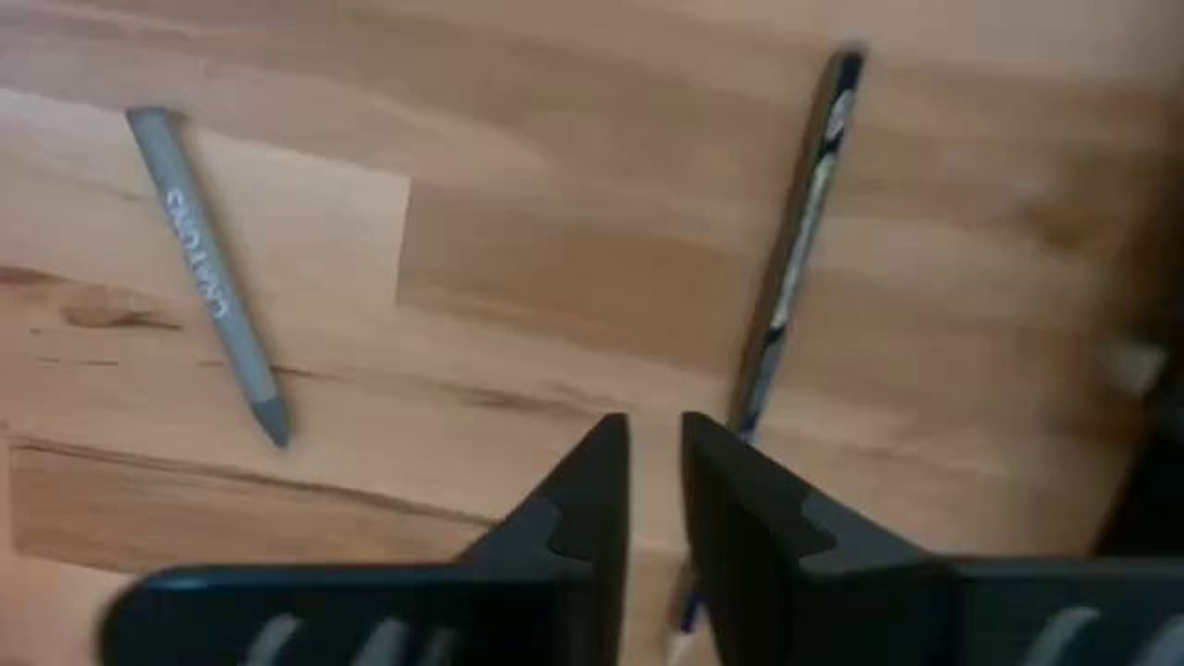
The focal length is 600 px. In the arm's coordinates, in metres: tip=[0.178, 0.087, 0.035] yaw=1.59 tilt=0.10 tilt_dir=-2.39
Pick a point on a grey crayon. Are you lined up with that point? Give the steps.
Grey crayon: at (209, 269)
Going straight down, the gripper lands at: (657, 346)
Offset right in the image ≈ -0.119 m
Offset up in the image ≈ 0.021 m
Image right, in the arm's axes = (cos(yaw), sin(yaw)) = (cos(1.59), sin(1.59)) = (-0.019, 1.000)
Image up, in the arm's axes = (-sin(yaw), cos(yaw)) = (-1.000, -0.019)
Move = offset right × image right + offset up × image up = -0.119 × (-0.019, 1.000) + 0.021 × (-1.000, -0.019) = (-0.019, -0.119) m
Target = tip + move = (0.178, 0.087) + (-0.019, -0.119) = (0.159, -0.032) m
Length of the move = √((-0.019)² + (-0.119)²) = 0.121 m
Lined up (within 0.02 m)? 0.121 ≥ 0.02, so no
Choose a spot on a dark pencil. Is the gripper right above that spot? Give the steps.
Dark pencil: at (796, 241)
Going straight down, the gripper lands at: (657, 346)
Offset right in the image ≈ 0.034 m
Offset up in the image ≈ 0.028 m
Image right, in the arm's axes = (cos(yaw), sin(yaw)) = (cos(1.59), sin(1.59)) = (-0.019, 1.000)
Image up, in the arm's axes = (-sin(yaw), cos(yaw)) = (-1.000, -0.019)
Move = offset right × image right + offset up × image up = 0.034 × (-0.019, 1.000) + 0.028 × (-1.000, -0.019) = (-0.029, 0.033) m
Target = tip + move = (0.178, 0.087) + (-0.029, 0.033) = (0.149, 0.120) m
Length of the move = √((-0.029)² + 0.033²) = 0.044 m
Lined up (within 0.02 m)? 0.044 ≥ 0.02, so no
